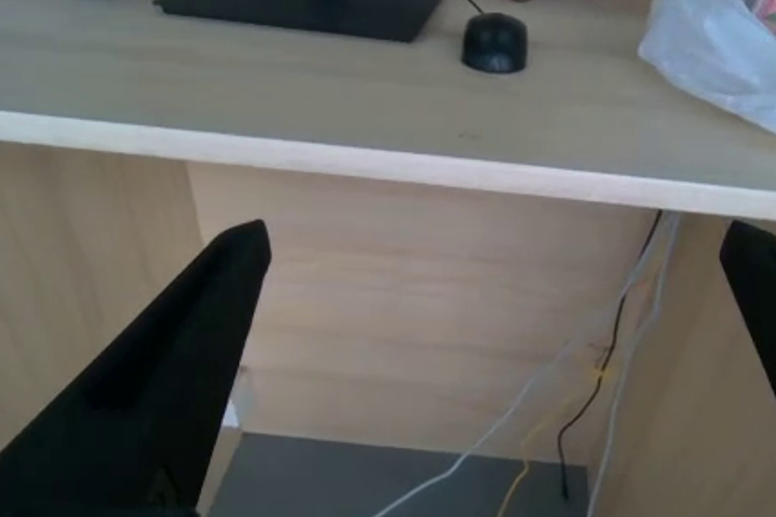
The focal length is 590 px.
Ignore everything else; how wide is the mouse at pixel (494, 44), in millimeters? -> approx. 47 millimeters
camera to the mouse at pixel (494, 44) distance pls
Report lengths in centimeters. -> approx. 43.3 centimeters
